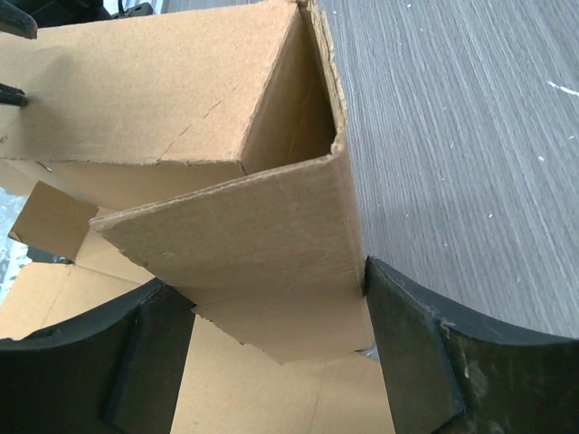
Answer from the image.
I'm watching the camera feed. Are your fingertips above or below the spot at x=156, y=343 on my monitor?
Above

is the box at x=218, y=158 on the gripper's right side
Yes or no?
No

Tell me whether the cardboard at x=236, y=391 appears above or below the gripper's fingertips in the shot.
Below

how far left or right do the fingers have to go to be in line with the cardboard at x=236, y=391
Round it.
3 cm left

